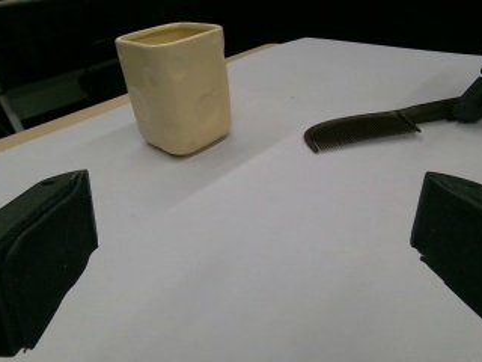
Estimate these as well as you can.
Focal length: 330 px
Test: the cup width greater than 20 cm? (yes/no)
No
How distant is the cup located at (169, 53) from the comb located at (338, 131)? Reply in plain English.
The segment joining the comb located at (338, 131) and the cup located at (169, 53) has a length of 18.8 cm.
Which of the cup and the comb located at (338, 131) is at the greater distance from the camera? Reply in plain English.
Seen from the camera, of the cup and the comb located at (338, 131) the further one is the comb.
